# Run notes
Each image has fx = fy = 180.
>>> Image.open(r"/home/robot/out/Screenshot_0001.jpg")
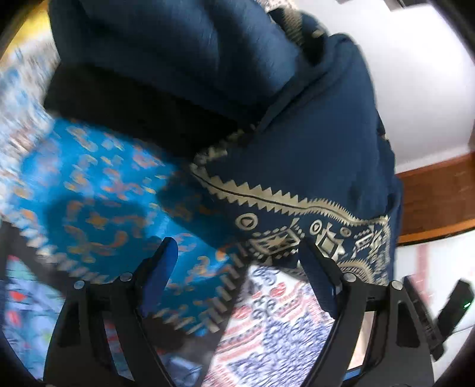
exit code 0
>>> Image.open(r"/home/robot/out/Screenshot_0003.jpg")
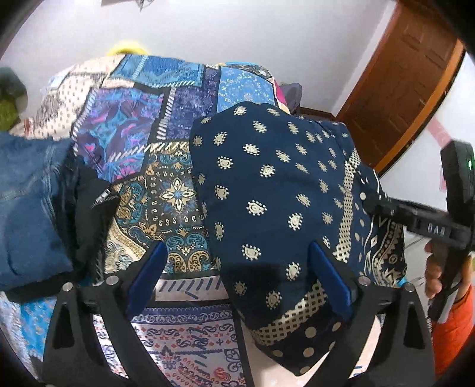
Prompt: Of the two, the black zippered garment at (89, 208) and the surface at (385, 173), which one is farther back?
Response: The surface at (385, 173).

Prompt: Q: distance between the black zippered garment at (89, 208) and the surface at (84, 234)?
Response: 1.1 inches.

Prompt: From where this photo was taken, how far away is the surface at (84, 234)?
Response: 5.4 inches.

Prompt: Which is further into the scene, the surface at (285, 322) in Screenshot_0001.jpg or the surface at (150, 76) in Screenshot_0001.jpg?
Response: The surface at (285, 322) in Screenshot_0001.jpg.

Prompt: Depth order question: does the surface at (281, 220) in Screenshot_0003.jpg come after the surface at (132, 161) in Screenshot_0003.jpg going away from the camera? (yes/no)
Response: No.

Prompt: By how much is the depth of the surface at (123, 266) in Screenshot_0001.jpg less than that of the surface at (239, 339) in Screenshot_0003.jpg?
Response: 1.3 inches.

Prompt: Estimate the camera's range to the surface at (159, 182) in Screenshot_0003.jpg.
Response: 7.5 inches.

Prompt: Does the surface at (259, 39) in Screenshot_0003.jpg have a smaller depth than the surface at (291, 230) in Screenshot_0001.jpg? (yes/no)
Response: No.

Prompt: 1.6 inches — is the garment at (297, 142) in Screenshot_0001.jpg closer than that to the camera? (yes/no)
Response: No.

